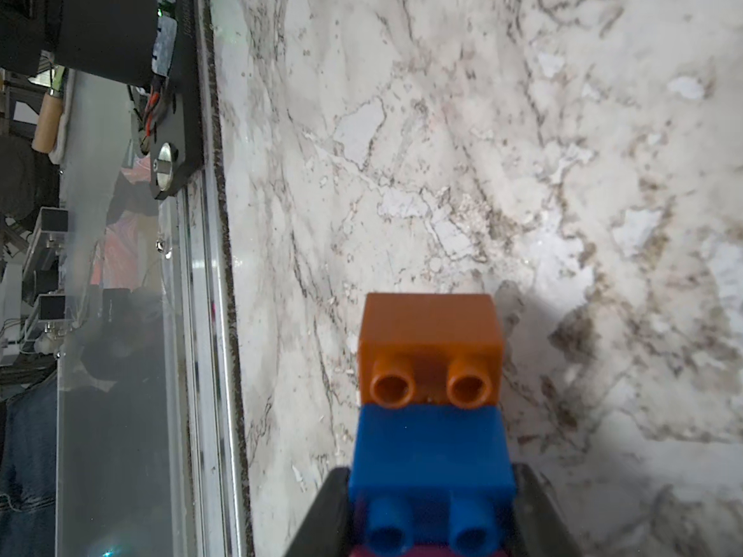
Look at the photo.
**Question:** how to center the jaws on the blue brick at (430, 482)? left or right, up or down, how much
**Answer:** Right by 2 millimetres / up by 17 millimetres

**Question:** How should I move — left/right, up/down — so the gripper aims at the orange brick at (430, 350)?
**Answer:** Right by 2 millimetres / up by 30 millimetres

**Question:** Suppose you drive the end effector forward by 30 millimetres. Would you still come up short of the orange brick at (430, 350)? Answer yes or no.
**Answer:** No

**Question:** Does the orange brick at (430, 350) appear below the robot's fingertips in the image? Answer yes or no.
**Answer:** No

